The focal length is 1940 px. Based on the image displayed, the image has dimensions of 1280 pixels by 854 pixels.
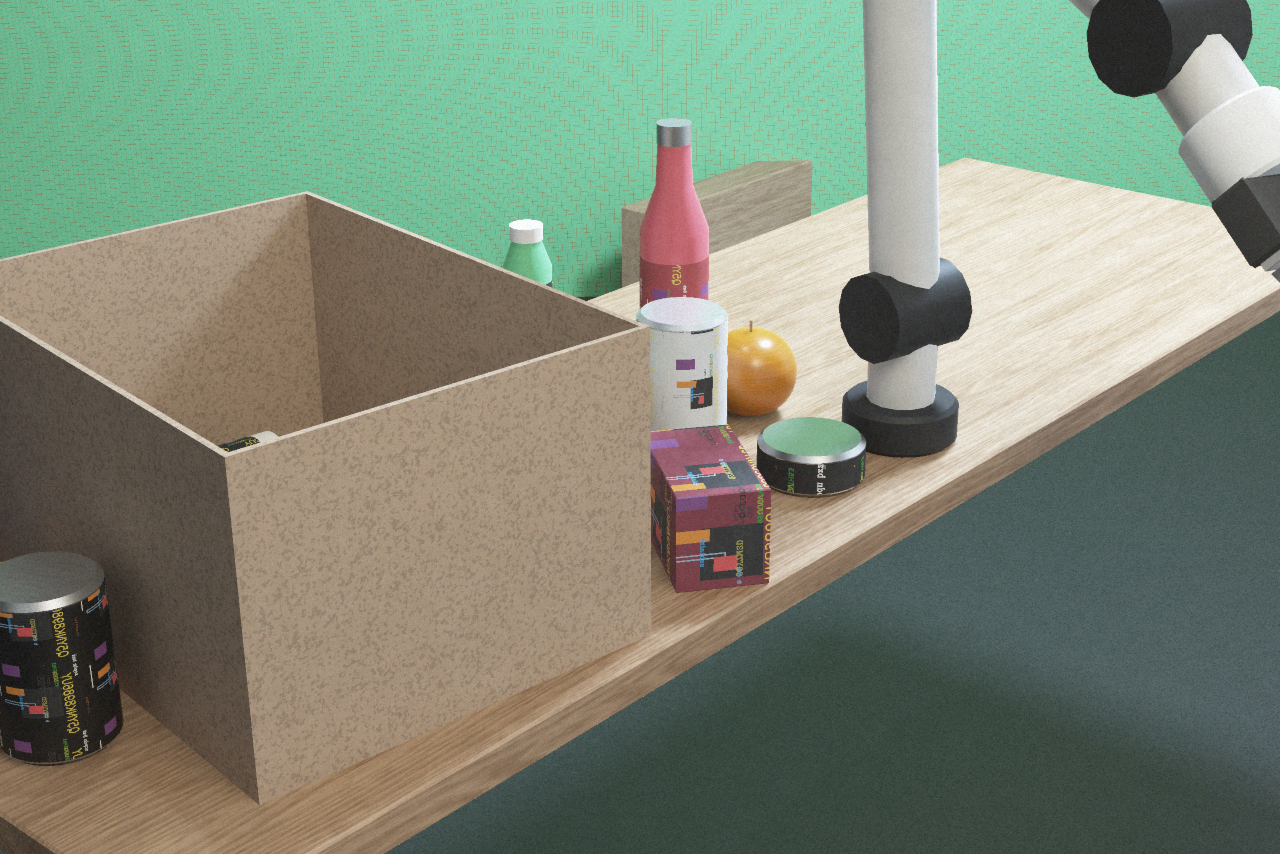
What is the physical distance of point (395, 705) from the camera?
1.17m

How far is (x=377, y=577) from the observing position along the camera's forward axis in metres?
1.13

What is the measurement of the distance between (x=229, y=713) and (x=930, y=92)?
0.72 metres

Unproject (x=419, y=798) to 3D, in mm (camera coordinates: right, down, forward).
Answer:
(-129, 217, 1134)

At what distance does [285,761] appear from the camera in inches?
44.18

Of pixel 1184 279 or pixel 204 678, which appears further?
pixel 1184 279

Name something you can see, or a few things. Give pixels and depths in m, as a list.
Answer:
- can (686, 362): 1.538 m

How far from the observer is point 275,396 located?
4.993ft

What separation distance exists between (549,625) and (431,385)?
0.859ft

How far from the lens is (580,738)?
102.63 inches

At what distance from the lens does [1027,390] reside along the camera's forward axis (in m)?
1.69

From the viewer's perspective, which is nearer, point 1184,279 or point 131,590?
point 131,590

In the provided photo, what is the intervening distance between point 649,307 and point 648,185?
8.579 ft

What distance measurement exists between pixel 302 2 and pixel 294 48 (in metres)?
0.10

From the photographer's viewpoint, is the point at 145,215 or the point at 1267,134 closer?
the point at 1267,134

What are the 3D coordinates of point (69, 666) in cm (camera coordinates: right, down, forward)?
(-33.3, 14.0, 113.4)

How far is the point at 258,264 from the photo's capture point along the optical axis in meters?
1.48

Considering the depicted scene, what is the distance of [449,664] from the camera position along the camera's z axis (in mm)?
1185
